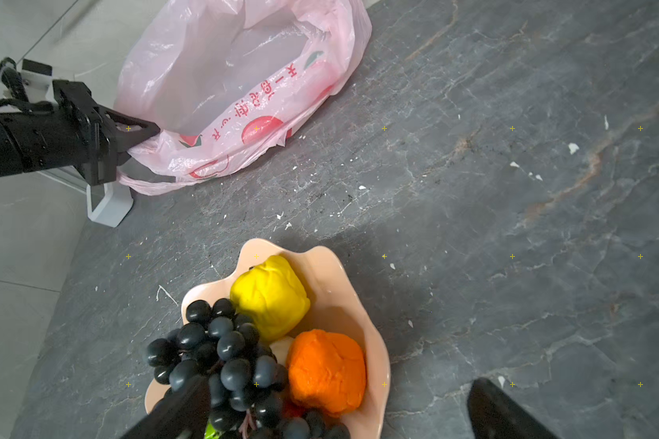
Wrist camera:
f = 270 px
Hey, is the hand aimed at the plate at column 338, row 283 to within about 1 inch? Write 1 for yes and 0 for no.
0

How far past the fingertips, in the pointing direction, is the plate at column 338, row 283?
5.4 inches.

